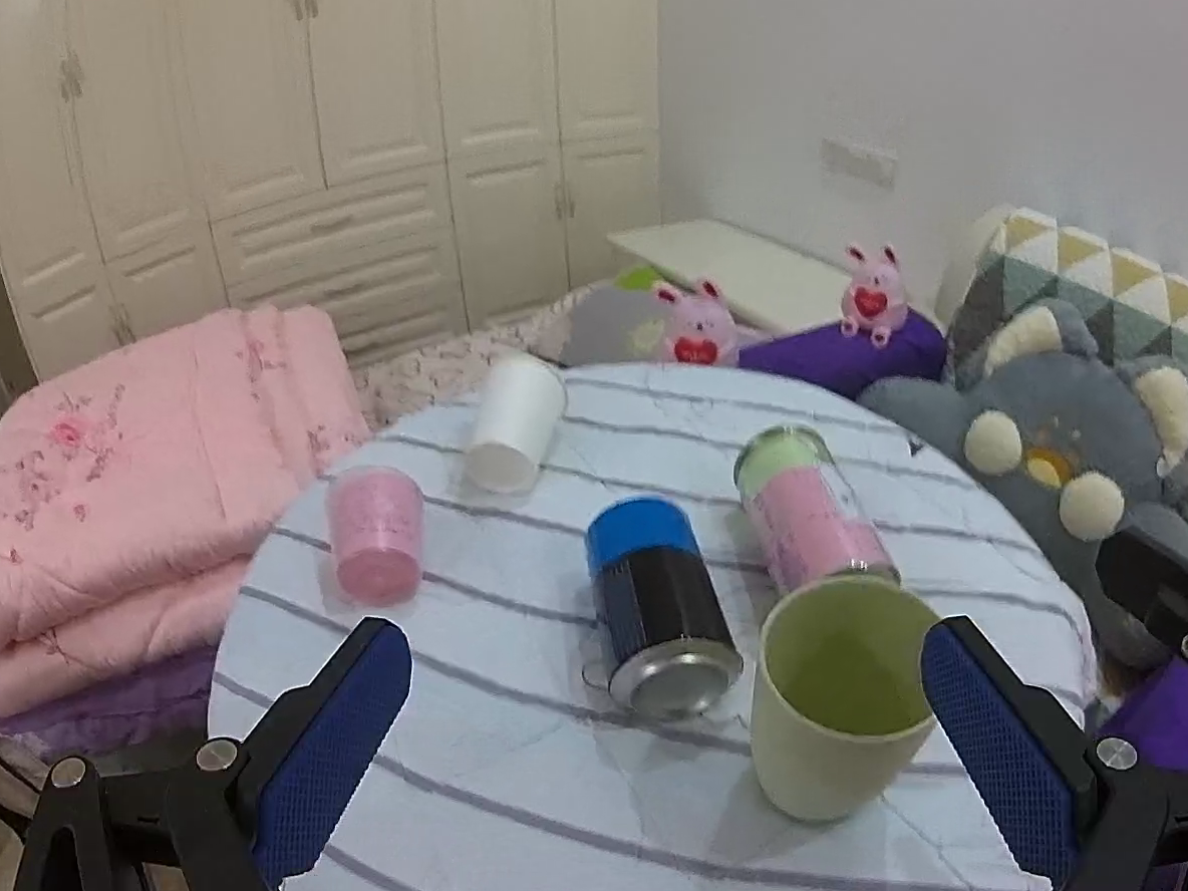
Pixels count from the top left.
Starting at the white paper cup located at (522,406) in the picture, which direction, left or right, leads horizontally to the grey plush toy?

right

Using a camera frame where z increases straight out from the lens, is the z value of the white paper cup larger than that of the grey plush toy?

no

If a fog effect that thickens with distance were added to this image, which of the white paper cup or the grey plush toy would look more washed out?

the grey plush toy

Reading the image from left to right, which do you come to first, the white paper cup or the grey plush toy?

the white paper cup

